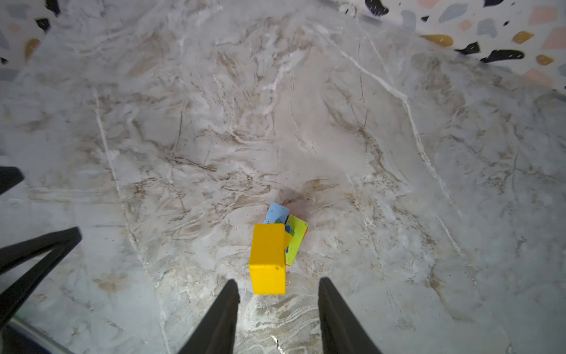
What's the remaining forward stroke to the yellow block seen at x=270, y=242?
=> ~6.7 centimetres
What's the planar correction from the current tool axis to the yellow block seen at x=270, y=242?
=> 0.6 centimetres left / 3.8 centimetres down
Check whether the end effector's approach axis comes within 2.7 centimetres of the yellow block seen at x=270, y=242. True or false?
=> False
